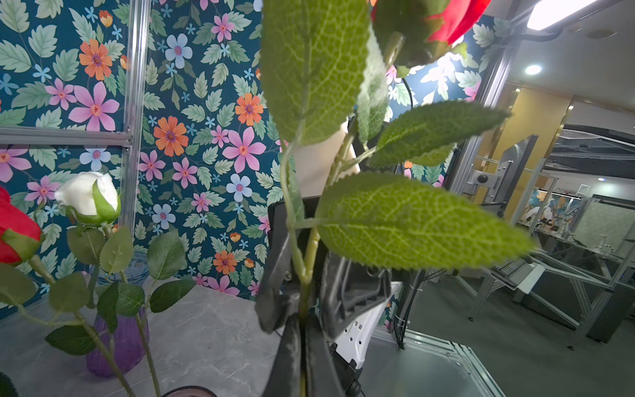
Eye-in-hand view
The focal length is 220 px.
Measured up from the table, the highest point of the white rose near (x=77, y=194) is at 438 mm.
